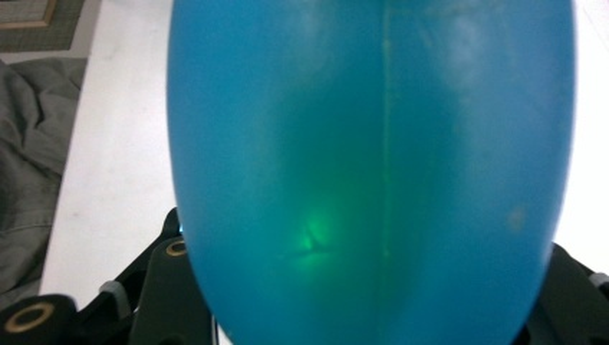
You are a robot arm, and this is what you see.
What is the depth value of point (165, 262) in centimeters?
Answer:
7.3 cm.
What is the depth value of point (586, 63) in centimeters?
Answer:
27.4 cm.
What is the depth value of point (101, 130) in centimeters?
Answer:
26.9 cm.
